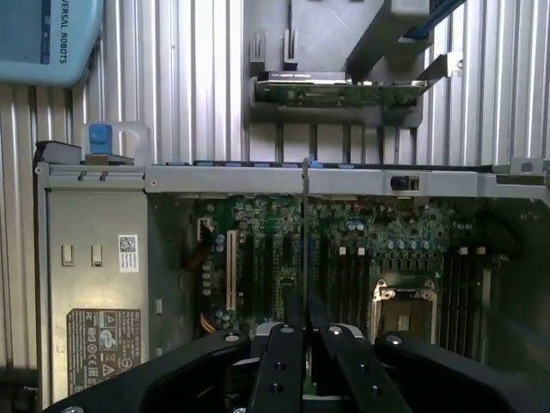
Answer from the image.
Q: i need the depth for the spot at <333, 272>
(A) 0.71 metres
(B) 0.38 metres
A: B
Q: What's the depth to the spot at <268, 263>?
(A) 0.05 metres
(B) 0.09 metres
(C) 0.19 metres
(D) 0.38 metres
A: D
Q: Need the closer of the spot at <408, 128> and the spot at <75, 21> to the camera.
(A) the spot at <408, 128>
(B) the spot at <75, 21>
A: B
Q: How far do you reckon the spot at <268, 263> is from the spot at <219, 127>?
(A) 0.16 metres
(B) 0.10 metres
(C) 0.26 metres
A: A
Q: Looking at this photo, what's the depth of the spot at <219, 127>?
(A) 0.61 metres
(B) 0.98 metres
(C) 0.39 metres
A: C
